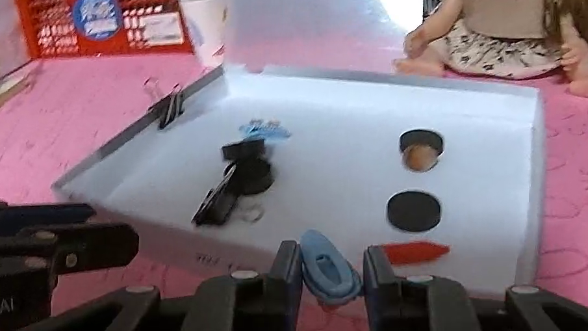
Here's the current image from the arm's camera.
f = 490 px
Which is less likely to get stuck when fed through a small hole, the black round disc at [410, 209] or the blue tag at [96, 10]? The black round disc
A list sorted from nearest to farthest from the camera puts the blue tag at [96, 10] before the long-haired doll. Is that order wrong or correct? Wrong
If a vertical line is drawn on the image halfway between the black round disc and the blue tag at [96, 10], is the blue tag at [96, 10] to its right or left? Left
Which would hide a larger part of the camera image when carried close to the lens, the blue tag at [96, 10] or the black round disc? The blue tag
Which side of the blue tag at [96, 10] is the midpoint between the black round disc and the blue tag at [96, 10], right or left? Right
